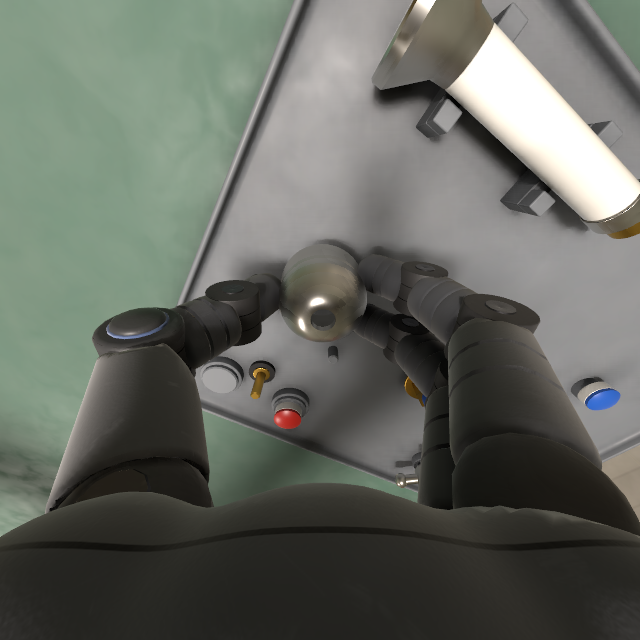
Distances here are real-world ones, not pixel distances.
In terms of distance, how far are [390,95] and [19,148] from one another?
219 millimetres

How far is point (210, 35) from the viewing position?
0.429 feet

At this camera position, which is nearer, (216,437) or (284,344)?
(284,344)

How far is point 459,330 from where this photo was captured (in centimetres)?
8.6

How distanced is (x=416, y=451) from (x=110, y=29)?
1.316 feet

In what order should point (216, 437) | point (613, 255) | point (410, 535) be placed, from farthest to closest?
1. point (216, 437)
2. point (613, 255)
3. point (410, 535)

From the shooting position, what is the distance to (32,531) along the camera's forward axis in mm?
32

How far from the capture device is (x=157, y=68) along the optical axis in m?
0.137

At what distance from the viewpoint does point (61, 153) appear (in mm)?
157

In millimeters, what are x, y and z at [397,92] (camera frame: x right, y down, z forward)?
(41, -120, 137)

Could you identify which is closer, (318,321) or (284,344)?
(318,321)

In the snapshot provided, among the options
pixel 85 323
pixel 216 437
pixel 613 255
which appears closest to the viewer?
pixel 613 255

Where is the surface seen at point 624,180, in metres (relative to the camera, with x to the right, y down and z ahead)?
(0.142, -0.065, 0.122)

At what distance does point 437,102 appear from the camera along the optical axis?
12.8 cm

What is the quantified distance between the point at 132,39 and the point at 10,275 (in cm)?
18.9

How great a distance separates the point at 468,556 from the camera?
0.092 ft

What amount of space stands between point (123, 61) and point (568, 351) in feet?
1.193

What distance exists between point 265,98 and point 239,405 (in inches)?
9.56

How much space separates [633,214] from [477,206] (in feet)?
0.225

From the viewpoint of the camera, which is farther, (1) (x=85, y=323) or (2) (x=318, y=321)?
(1) (x=85, y=323)

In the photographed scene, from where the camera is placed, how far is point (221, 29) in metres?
0.130

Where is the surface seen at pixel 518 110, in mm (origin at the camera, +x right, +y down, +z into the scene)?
(83, -88, 109)

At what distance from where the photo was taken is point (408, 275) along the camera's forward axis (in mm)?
119
